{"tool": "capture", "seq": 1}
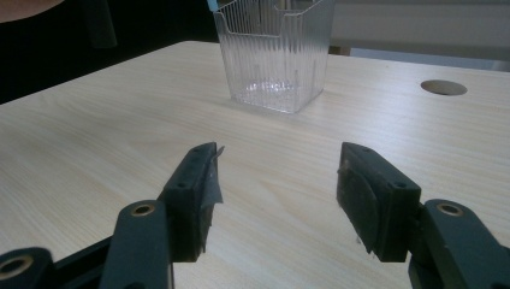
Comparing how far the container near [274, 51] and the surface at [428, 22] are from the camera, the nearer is the container near [274, 51].
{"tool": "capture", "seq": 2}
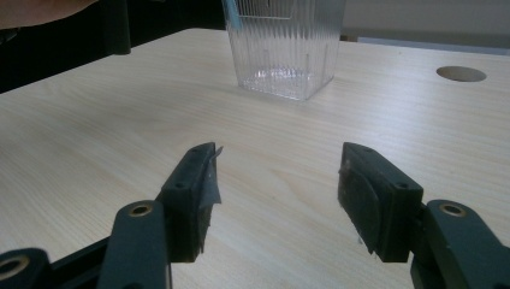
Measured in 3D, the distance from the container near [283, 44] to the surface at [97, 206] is 0.22 meters.
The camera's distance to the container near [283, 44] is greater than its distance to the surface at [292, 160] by 0.05 meters.
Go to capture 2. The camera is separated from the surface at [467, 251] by 0.05 meters.
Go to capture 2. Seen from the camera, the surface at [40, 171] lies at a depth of 0.23 meters.
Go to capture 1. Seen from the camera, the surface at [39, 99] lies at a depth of 0.39 meters.
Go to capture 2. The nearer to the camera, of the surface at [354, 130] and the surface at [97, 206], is the surface at [97, 206].
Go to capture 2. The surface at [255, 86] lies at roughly 0.32 meters from the camera.
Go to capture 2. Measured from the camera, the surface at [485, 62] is 0.33 meters away.
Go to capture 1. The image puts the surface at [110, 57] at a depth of 0.74 meters.
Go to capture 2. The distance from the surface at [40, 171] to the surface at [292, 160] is 0.22 meters.
